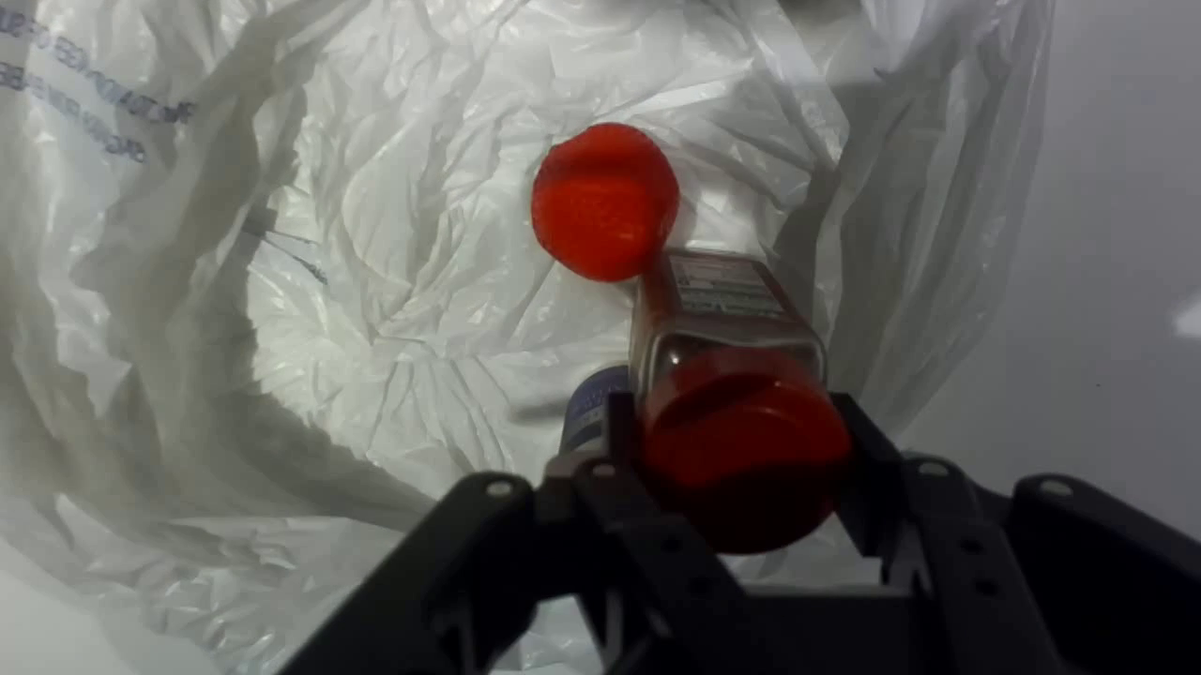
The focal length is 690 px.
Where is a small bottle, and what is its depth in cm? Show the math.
Position in the image: (744, 457)
Endpoints: (638, 406), (826, 393)
Span in the image = √((826 − 638)² + (406 − 393)²) = 188 px
Real span ≈ 3.7 cm
Depth = focal length × real span / span in the image = 690 × 3.7 / 188 = 13.6 cm
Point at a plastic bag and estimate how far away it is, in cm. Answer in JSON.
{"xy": [302, 334], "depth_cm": 24.0}
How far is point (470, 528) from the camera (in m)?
0.107
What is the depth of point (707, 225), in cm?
22.2
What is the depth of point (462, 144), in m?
0.214
